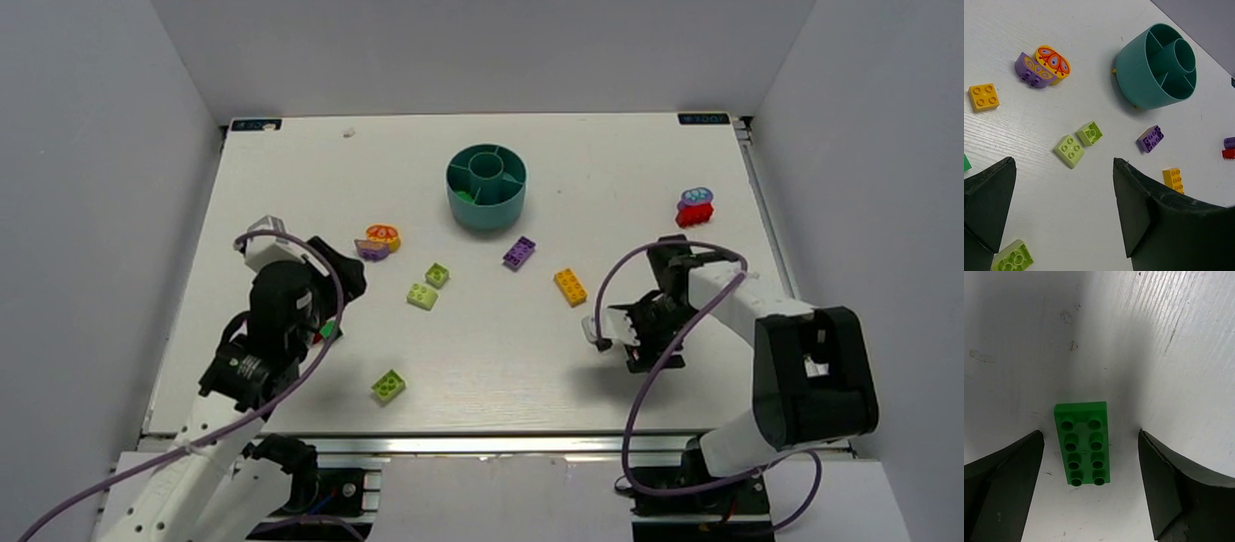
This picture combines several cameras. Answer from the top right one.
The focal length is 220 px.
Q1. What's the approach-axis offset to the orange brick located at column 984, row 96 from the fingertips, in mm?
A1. 148 millimetres

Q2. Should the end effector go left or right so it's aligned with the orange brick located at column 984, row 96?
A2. left

